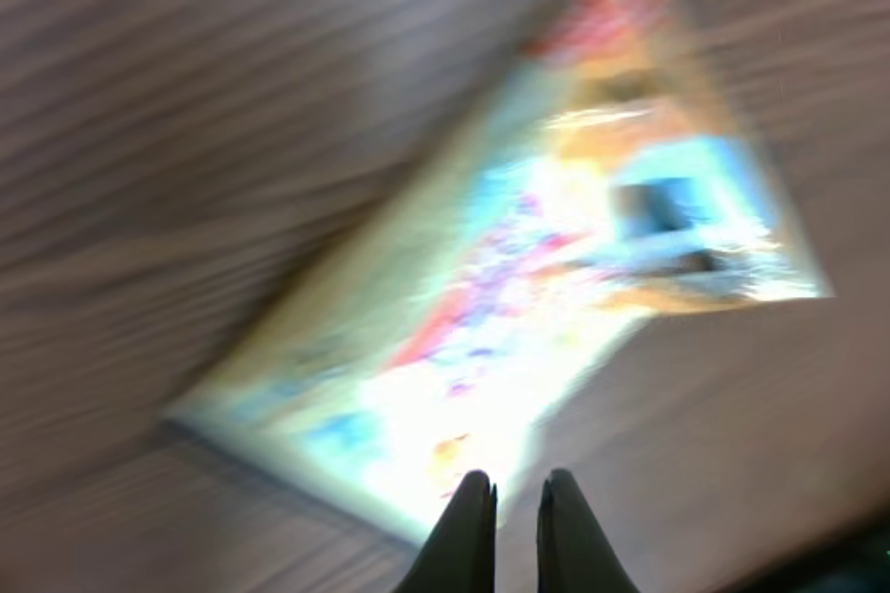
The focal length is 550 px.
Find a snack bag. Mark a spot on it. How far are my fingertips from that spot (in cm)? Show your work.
Where the fingertips would meet: at (502, 500), depth ≈ 9.5 cm
Snack bag: at (591, 218), depth ≈ 22.7 cm
Ahead = object depth - fingertip depth = 22.7 - 9.5 = 13.2 cm
Right of the fingertips ≈ 3.5 cm
Down from the fingertips ≈ -7.0 cm
Total distance = sqrt(ahead^2 + right^2 + down^2) = sqrt(13.2^2 + 3.5^2 + (-7.0)^2) = 15.3 cm
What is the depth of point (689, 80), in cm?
21.4
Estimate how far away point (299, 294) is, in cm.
20.3
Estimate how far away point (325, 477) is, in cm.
24.2
